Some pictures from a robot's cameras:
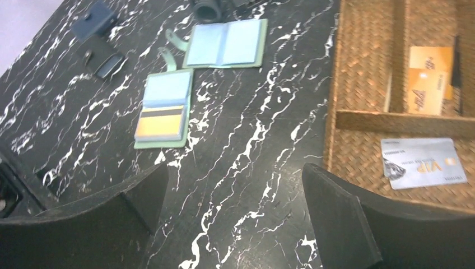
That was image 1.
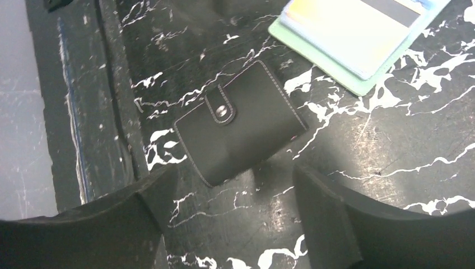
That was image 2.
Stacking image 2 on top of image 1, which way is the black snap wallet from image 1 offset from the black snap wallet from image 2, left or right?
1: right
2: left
2: left

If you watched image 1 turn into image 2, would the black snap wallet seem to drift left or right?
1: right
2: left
1: right

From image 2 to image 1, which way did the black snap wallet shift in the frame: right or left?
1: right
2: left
2: left

